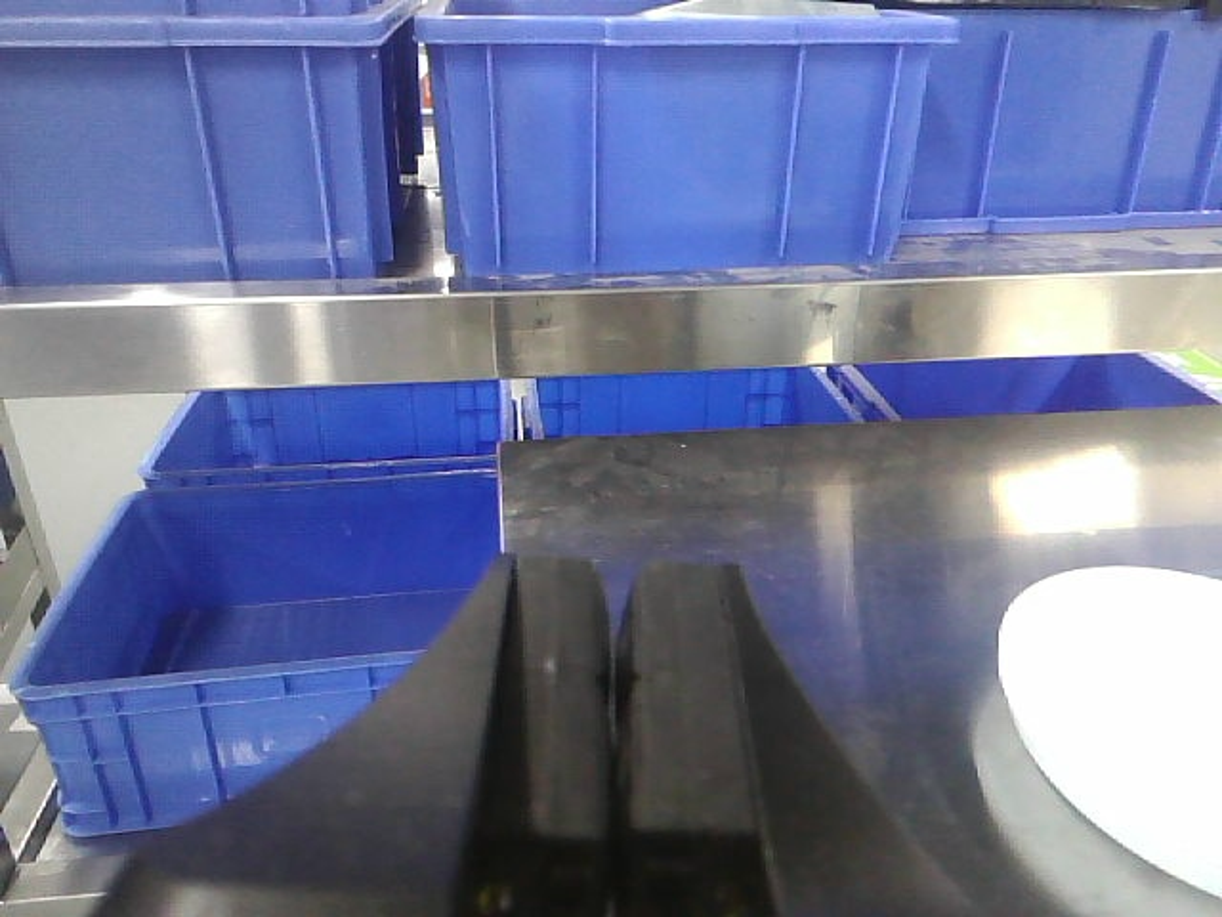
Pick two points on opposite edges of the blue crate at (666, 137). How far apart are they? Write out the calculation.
True span ≈ 31.9 cm
Edges: (438, 137), (915, 137)
Apparent span = 915 − 438 = 477 px
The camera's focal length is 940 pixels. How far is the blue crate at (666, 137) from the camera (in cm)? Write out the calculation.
Depth = focal length × true span / apparent span = 940 × 31.9 / 477 = 62.9 cm
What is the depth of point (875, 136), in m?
0.635
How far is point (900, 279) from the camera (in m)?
0.606
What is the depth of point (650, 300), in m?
0.593
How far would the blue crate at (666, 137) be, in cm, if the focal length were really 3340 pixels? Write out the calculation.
Depth = focal length × true span / apparent span = 3340 × 31.9 / 477 = 223.4 cm
